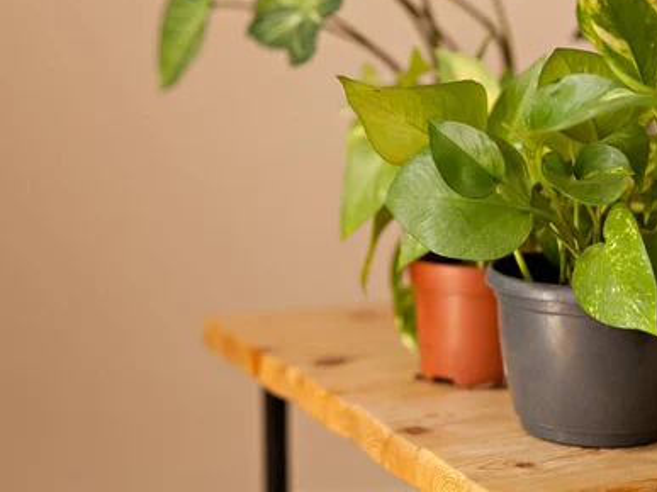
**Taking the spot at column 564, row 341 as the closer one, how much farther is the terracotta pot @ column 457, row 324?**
0.22 m

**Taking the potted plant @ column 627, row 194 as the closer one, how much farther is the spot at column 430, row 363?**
0.22 m

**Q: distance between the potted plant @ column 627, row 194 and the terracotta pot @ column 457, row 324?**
0.26 m

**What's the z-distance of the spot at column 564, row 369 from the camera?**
1.39 m

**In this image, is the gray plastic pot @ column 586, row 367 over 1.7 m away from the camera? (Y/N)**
N

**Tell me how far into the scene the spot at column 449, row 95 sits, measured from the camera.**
1.38 m

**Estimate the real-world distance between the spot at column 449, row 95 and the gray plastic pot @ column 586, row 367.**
0.21 m

